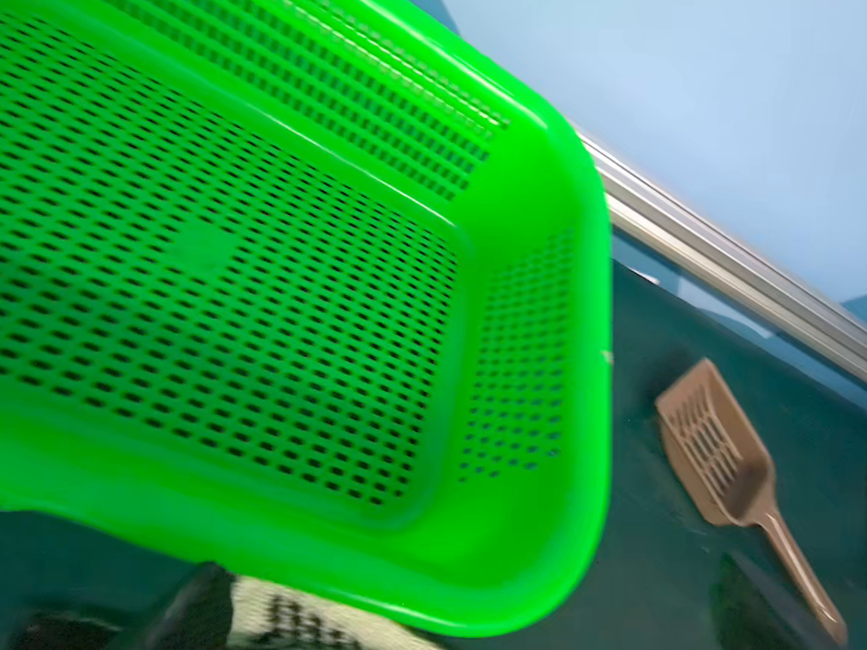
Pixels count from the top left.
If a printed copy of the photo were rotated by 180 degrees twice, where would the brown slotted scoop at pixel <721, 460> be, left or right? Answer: right
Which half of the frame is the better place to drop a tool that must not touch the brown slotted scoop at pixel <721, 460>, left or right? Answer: left
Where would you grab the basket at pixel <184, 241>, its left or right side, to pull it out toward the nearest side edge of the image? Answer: left
